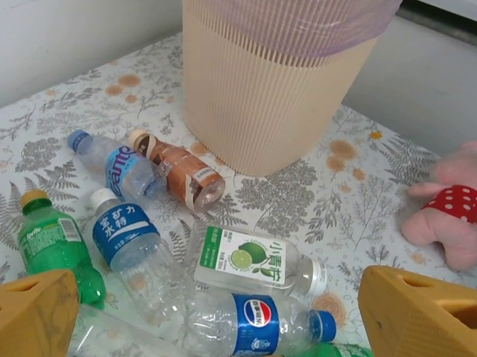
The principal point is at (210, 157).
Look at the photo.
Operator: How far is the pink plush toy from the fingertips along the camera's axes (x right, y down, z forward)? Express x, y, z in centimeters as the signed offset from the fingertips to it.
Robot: (30.2, 4.3, 32.8)
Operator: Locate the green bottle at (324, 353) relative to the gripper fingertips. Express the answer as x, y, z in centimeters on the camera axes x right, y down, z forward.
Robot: (10.2, 14.6, 21.9)
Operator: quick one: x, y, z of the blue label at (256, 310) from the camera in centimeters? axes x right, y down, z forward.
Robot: (4.3, 14.4, 32.1)
